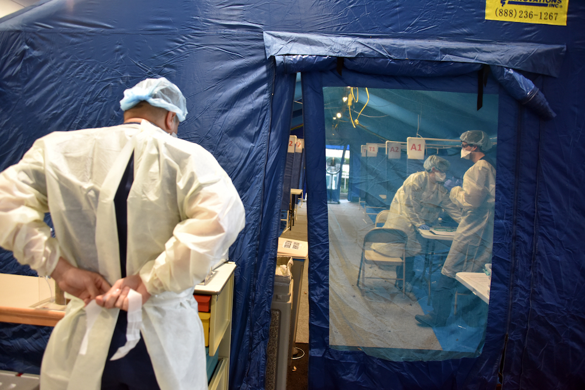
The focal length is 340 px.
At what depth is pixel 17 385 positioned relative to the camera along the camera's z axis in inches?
64.5

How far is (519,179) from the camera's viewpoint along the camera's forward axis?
191 cm

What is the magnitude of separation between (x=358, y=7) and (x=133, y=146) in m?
1.54

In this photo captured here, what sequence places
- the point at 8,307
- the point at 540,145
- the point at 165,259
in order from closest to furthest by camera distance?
the point at 165,259
the point at 8,307
the point at 540,145

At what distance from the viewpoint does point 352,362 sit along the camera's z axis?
6.53 ft

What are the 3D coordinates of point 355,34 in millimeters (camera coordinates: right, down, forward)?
(349, -890, 1889)

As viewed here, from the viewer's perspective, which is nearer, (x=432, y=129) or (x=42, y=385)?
(x=42, y=385)

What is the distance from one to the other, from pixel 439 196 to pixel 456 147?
11.6 inches

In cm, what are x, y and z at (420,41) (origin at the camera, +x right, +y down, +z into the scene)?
(69, -83, 185)

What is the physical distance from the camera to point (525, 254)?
1933mm

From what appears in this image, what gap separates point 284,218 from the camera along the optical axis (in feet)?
11.8

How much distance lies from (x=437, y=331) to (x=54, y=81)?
2.62 m

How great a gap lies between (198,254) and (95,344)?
0.40 m

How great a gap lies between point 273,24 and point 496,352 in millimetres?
2268

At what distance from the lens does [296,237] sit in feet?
18.2

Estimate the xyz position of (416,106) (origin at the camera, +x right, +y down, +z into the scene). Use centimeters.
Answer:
(70, -50, 193)

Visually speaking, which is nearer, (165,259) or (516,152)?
(165,259)

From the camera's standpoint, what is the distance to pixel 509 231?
1926 mm

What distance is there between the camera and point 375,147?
6.38 ft

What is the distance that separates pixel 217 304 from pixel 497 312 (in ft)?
5.18

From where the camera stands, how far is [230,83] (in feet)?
6.26

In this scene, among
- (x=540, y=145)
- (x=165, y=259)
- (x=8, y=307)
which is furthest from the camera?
(x=540, y=145)

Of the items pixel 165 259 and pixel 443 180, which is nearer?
pixel 165 259
